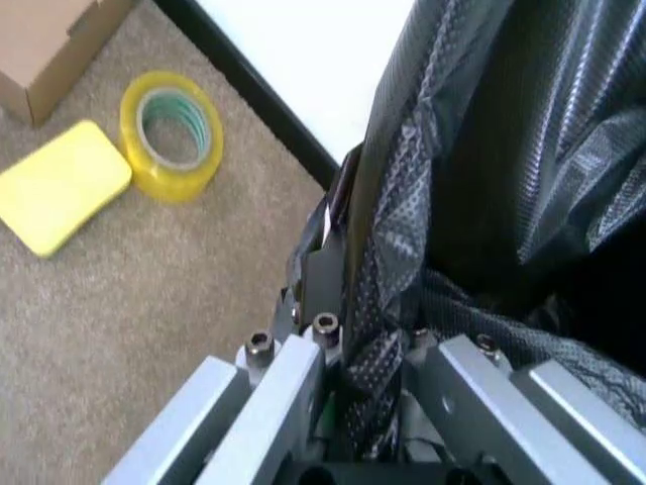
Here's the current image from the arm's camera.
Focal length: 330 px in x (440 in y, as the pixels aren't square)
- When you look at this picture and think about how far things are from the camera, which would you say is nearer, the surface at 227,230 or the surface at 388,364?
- The surface at 388,364
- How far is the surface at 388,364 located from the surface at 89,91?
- Approximately 459 mm
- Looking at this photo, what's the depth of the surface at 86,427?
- Approximately 317 mm
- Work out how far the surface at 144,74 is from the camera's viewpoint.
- Approximately 395 mm
